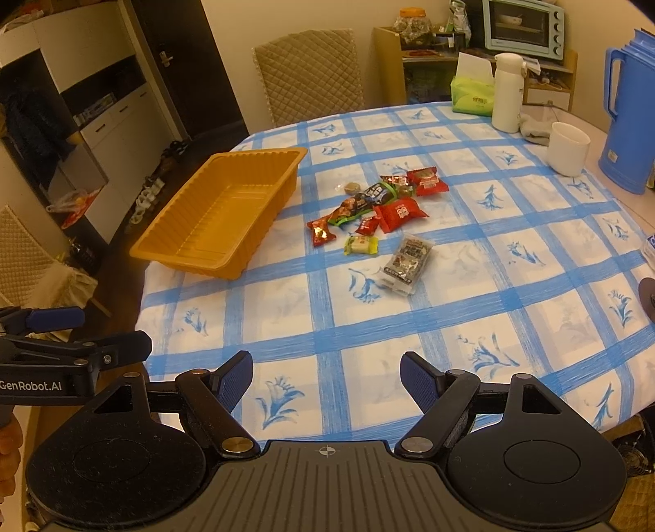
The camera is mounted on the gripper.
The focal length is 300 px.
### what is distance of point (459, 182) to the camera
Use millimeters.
447 mm

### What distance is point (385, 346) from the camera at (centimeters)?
31.0 cm

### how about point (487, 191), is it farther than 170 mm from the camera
yes

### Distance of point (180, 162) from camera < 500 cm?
yes

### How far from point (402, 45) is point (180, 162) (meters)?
2.350 m

